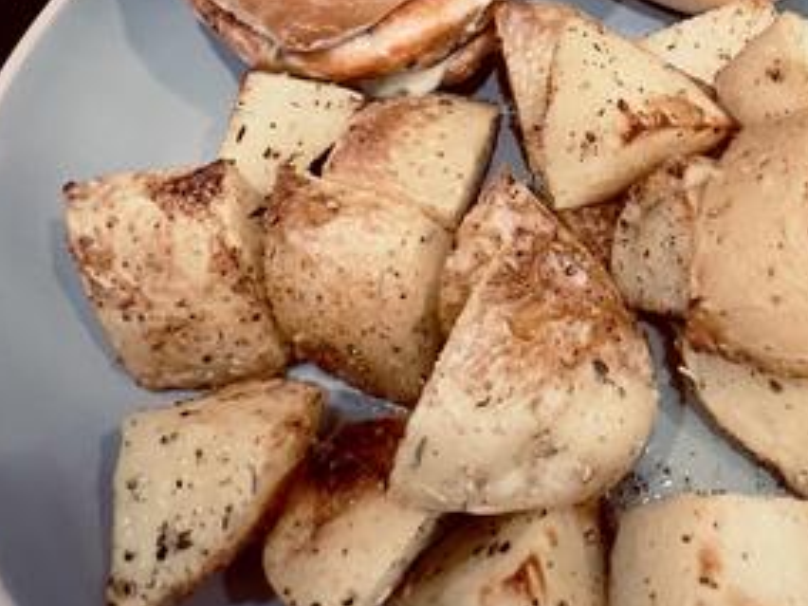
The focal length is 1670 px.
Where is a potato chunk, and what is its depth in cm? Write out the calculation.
Position in the image: (530, 388)
Opposite edges: (465, 510), (598, 266)
Size in pixels = √((598 - 465)² + (510 - 266)²) = 278 px
Physical size ≈ 5.0 cm
Distance = focal length · physical size / size in pixels = 1670 · 5.0 / 278 = 30.0 cm
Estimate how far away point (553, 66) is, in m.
0.34
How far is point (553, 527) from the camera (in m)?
0.30
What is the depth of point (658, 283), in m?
0.33
